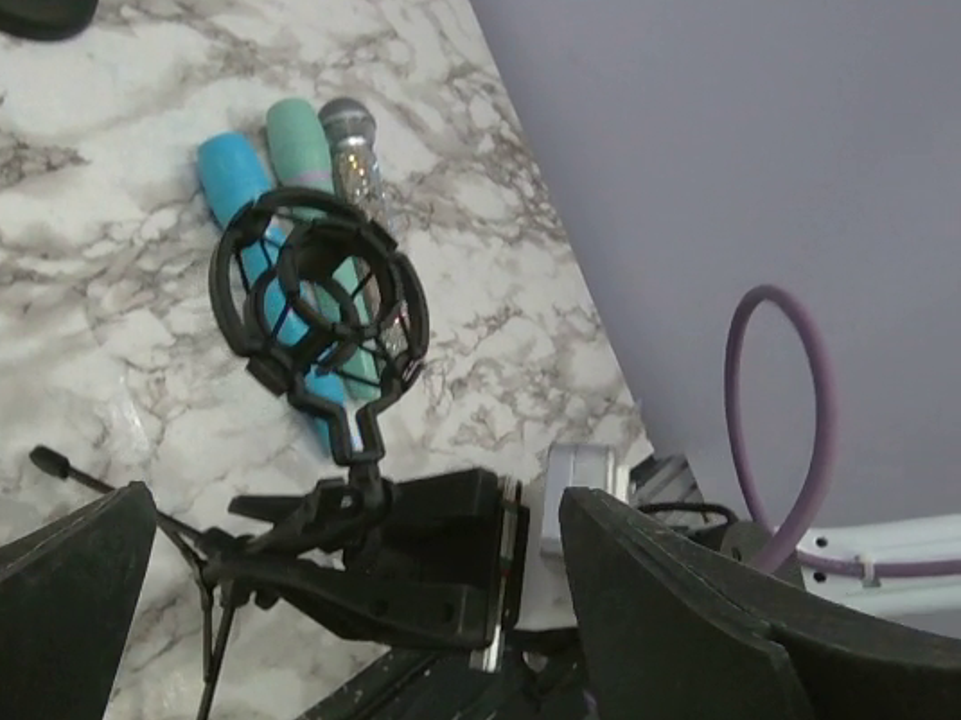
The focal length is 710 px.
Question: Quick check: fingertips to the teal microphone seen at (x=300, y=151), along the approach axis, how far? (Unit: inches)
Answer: It's 15.9 inches.

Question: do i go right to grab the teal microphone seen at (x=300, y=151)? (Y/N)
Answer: N

